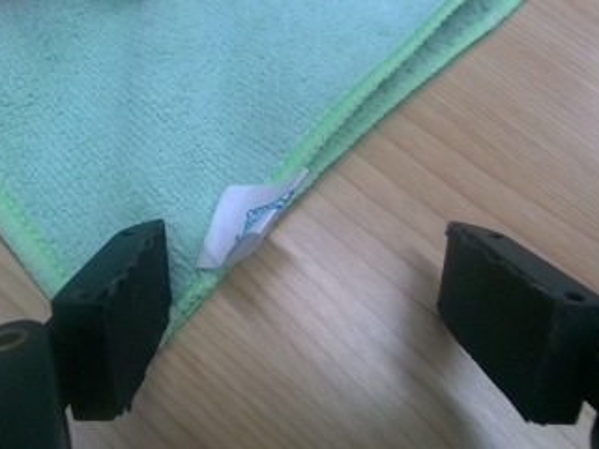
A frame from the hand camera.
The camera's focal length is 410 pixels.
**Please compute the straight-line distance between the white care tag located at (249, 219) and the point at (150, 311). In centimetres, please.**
About 3.9 centimeters

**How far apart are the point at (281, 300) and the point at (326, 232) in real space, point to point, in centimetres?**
About 2.3 centimeters

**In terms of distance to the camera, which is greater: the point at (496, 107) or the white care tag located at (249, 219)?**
The point at (496, 107)

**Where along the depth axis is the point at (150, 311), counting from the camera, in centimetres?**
About 7.8 centimeters

